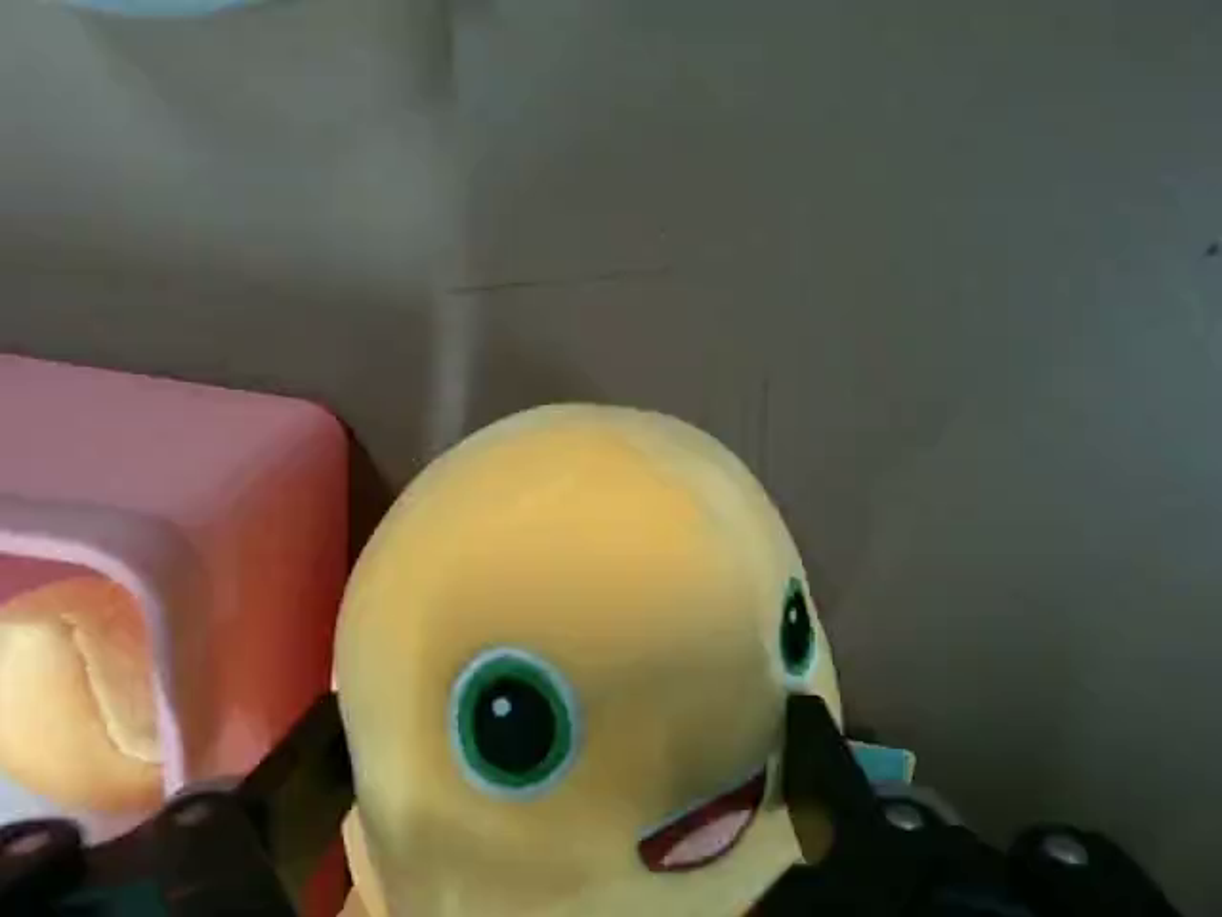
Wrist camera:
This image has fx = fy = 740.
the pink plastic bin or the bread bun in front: the pink plastic bin
